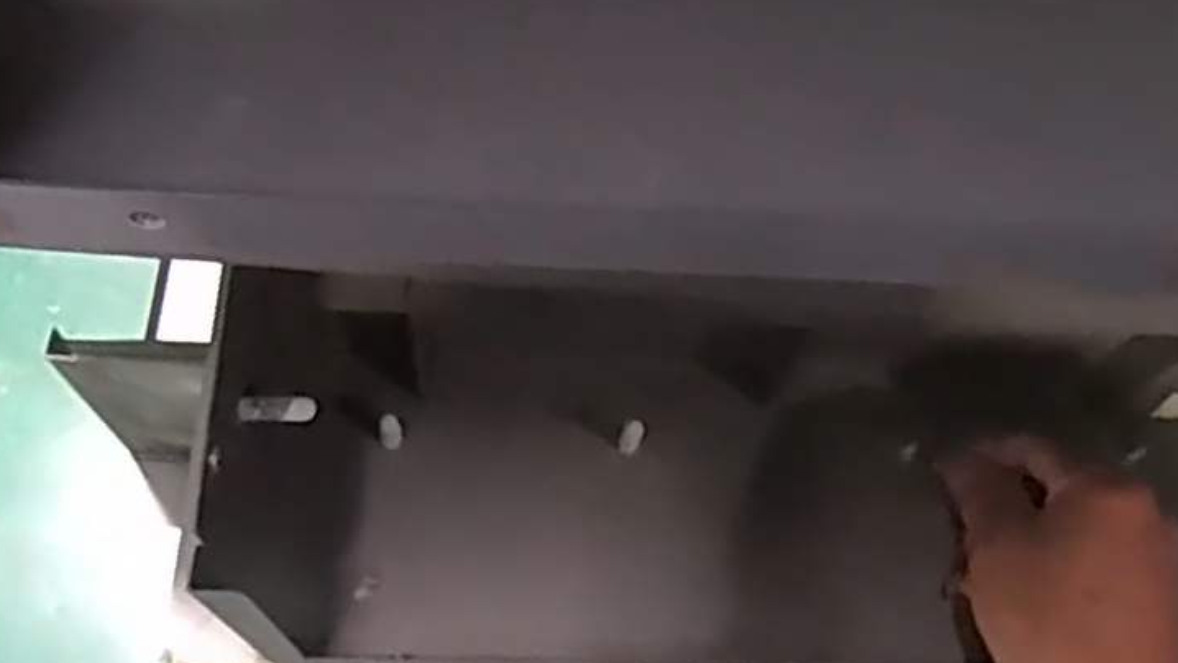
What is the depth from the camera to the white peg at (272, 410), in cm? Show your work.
Edge pixels: (236, 410), (318, 410)
Actual size across the line of sight: about 2.6 cm
Size in the image = 318 - 236 = 82 px
Focal length: about 1100 px
Distance from the camera = focal length * actual size / size in the image = 1100 * 2.6 / 82 = 34.9 cm
